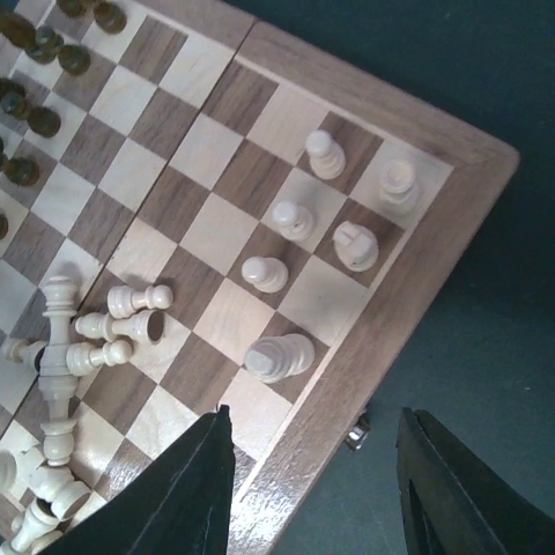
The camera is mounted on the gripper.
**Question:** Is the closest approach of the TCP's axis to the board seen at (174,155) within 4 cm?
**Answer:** No

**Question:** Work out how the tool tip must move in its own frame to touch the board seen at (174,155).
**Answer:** Left: 7.0 cm, then up: 2.8 cm, then forward: 15.8 cm

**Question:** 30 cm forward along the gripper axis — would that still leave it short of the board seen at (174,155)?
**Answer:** No

